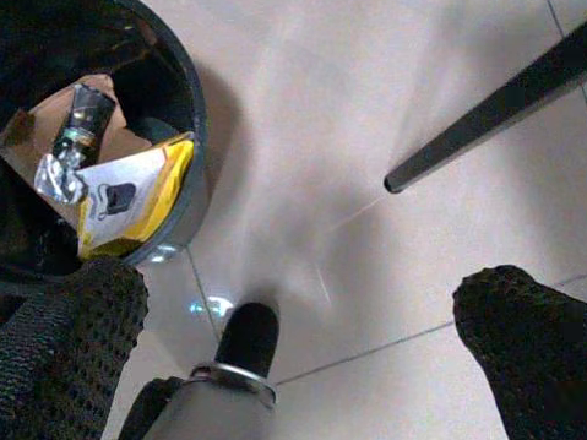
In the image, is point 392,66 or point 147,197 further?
point 392,66

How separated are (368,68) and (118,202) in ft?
1.138

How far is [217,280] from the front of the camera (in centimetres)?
60.2

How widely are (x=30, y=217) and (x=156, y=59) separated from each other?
22.3cm

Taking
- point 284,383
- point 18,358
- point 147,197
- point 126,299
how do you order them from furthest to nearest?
point 284,383 → point 147,197 → point 126,299 → point 18,358

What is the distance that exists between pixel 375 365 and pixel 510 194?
0.270 m

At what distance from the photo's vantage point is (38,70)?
1.576 feet

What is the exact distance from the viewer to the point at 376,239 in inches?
24.11

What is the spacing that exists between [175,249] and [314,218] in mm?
174

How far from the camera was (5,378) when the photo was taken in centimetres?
5.9

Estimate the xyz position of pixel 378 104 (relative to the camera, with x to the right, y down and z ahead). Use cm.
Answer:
(10.3, -14.3, 62.2)

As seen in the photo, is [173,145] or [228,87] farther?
[228,87]

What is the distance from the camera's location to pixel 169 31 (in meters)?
0.390

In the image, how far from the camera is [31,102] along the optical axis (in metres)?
0.503

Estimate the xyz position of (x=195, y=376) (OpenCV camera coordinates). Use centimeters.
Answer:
(-5.8, 9.1, 27.9)

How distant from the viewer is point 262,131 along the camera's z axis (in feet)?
2.018

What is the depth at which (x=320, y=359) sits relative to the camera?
1.967ft
